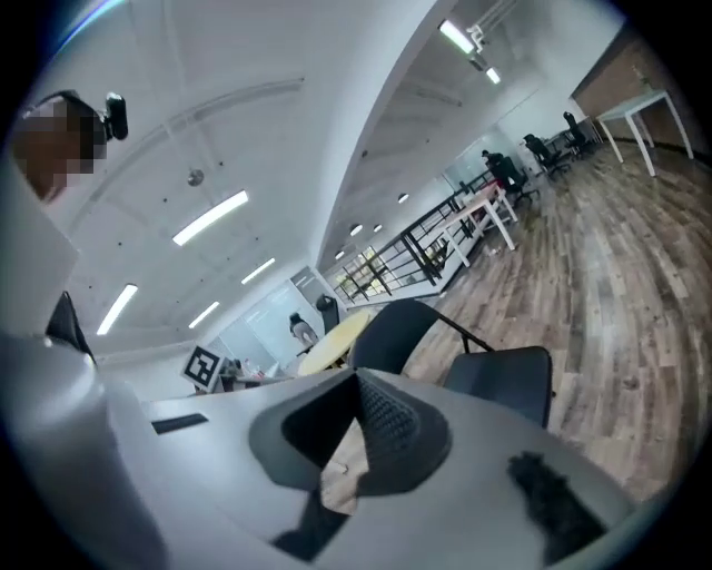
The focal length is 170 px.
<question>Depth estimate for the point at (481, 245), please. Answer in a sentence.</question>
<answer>I'd say 8.3 ft.</answer>
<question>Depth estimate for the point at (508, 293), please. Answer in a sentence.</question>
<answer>I'd say 3.9 ft.</answer>
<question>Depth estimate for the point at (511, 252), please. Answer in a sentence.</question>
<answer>I'd say 5.4 ft.</answer>
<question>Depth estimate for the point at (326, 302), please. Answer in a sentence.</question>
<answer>I'd say 6.2 ft.</answer>
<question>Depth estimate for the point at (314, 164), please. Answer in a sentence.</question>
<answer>I'd say 8.2 ft.</answer>
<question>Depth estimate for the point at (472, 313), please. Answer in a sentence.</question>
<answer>I'd say 4.6 ft.</answer>
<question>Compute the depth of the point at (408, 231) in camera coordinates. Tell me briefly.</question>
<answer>7.4 ft, roughly.</answer>
